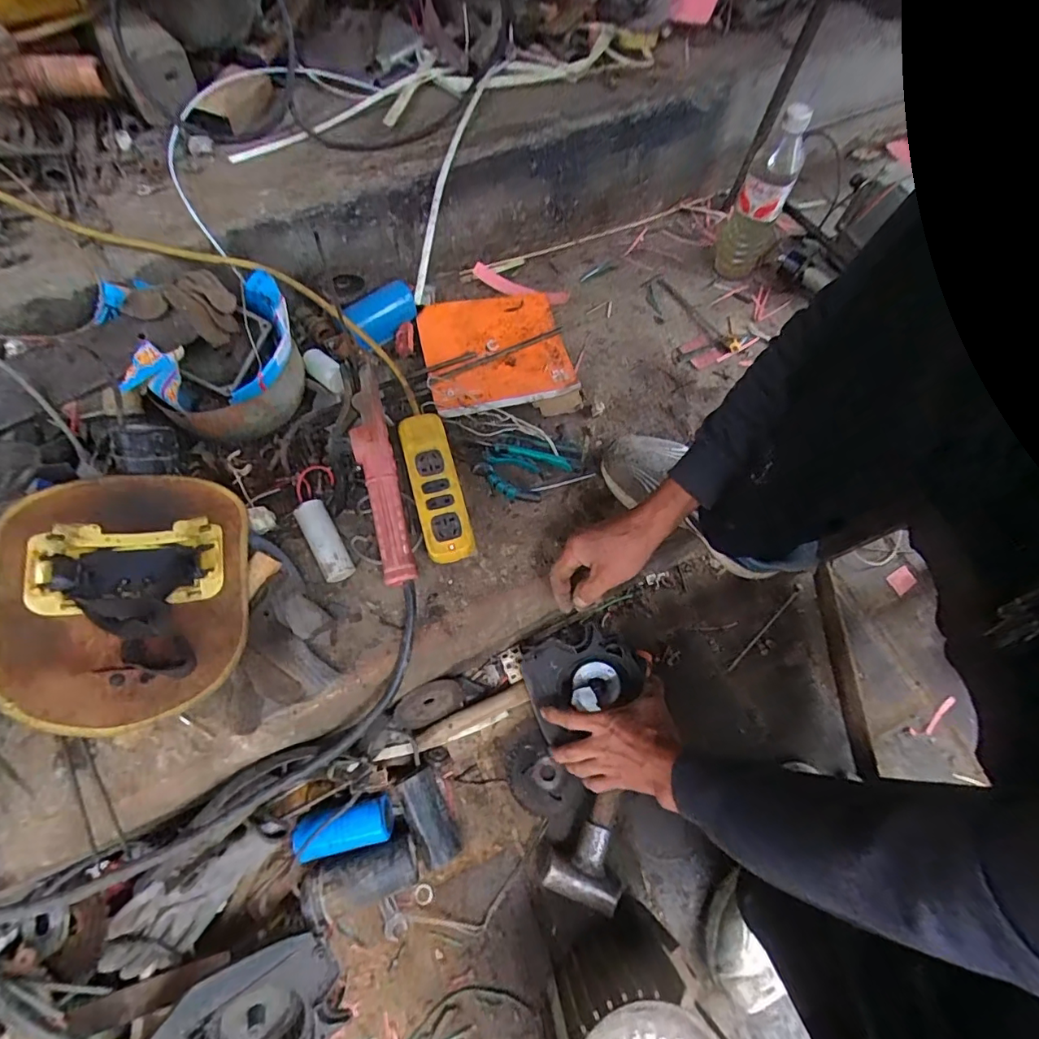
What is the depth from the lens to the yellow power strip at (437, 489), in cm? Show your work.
Opposite edges: (417, 414), (454, 563)
Actual span across the view ~ 19.0 cm
Span in the image = sqrt((454 - 417)**2 + (563 - 414)**2) = 154 px
Focal length ~ 500 px
Distance from the camera = focal length * actual span / span in the image = 500 * 19.0 / 154 = 61.7 cm
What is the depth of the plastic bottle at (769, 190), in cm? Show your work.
Opposite edges: (808, 106), (725, 279)
Actual span across the view ~ 27.8 cm
Span in the image = sqrt((808 - 725)**2 + (279 - 106)**2) = 192 px
Distance from the camera = focal length * actual span / span in the image = 500 * 27.8 / 192 = 72.4 cm
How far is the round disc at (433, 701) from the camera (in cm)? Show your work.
Opposite edges: (393, 723), (462, 686)
Actual span across the view ~ 10.0 cm
Span in the image = sqrt((462 - 393)**2 + (723 - 686)**2) = 78 px
Distance from the camera = focal length * actual span / span in the image = 500 * 10.0 / 78 = 64.1 cm
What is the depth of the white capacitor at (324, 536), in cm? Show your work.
Opposite edges: (305, 501), (344, 581)
Actual span across the view ~ 10.5 cm
Span in the image = sqrt((344 - 305)**2 + (581 - 501)**2) = 89 px
Distance from the camera = focal length * actual span / span in the image = 500 * 10.5 / 89 = 59.0 cm
